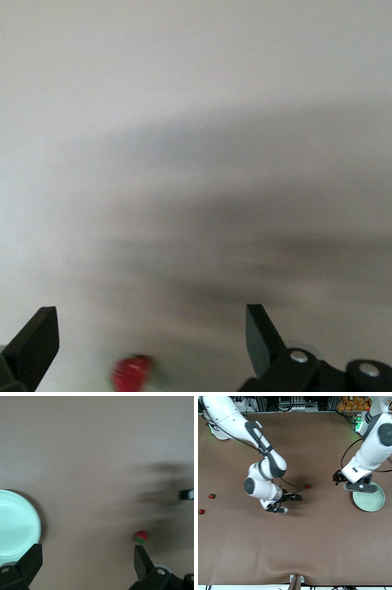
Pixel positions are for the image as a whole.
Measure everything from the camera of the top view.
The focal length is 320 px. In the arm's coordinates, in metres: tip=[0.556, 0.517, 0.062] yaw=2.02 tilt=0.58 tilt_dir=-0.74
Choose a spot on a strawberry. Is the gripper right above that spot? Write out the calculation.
Strawberry: pixel (132, 373)
Going straight down, the gripper lands at: (203, 259)
Gap right in the picture ≈ -0.053 m
Gap up in the picture ≈ -0.112 m
Picture right, in the arm's axes = (cos(yaw), sin(yaw)) = (cos(2.02), sin(2.02)) = (-0.434, 0.901)
Picture up, in the arm's axes = (-sin(yaw), cos(yaw)) = (-0.901, -0.434)
Move = gap right · picture right + gap up · picture up = -0.053 · (-0.434, 0.901) + (-0.112) · (-0.901, -0.434) = (0.124, 0.001) m
Goal = tip + move = (0.556, 0.517) + (0.124, 0.001) = (0.680, 0.518) m
Distance to move = √(0.124² + 0.001²) = 0.124 m
Lined up (within 0.02 m)? 0.124 ≥ 0.02, so no
